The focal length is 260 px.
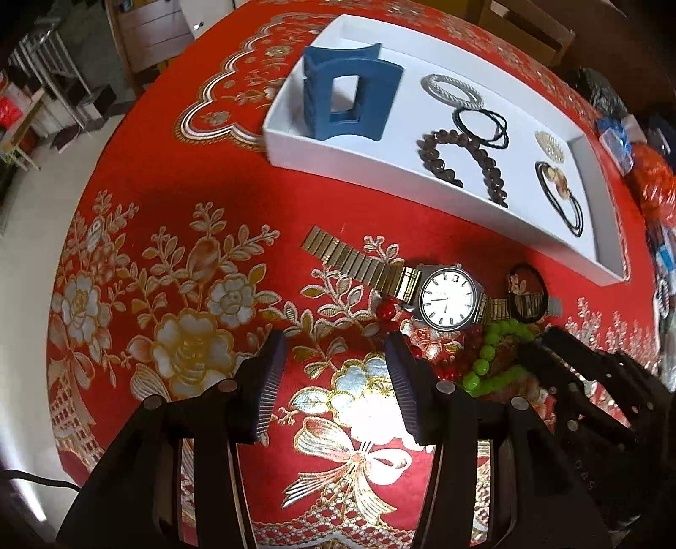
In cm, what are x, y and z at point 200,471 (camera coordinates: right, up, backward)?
(-3.2, -4.7, -4.3)

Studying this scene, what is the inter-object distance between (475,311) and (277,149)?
14.1cm

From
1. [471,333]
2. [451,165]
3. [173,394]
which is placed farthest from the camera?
[451,165]

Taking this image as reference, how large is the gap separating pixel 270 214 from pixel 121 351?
0.417ft

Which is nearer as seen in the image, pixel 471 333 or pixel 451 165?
pixel 471 333

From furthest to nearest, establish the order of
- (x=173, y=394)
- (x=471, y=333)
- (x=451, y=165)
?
(x=451, y=165)
(x=471, y=333)
(x=173, y=394)

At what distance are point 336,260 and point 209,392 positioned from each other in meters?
0.092

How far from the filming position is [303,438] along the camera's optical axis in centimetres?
11.7

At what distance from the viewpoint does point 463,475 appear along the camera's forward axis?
42mm

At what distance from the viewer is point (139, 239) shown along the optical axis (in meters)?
0.130

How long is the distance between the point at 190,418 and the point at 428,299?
0.117 m

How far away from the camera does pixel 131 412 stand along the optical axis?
10.6 centimetres

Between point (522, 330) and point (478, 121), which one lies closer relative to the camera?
point (522, 330)

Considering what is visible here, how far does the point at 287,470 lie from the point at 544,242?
219 mm

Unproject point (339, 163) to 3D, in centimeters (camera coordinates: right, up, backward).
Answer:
(0.3, 6.1, -13.3)

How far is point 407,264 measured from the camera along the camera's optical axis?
0.143 metres

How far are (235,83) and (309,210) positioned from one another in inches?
5.81

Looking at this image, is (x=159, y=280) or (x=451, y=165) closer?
(x=159, y=280)

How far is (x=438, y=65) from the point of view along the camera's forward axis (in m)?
0.198

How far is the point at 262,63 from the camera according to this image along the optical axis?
0.175 metres

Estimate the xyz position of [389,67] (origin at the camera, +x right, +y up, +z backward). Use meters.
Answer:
(0.028, 0.107, -0.099)

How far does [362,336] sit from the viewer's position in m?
0.132

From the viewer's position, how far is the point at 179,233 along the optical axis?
13.4cm
